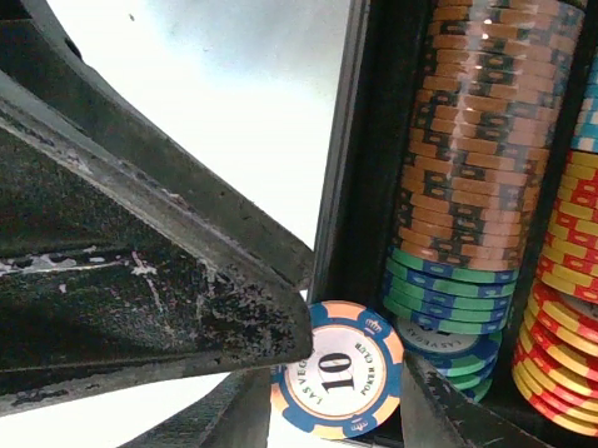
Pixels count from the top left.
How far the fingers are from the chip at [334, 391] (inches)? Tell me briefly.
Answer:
The gap between the jaw tips and the chip at [334, 391] is about 0.3 inches.
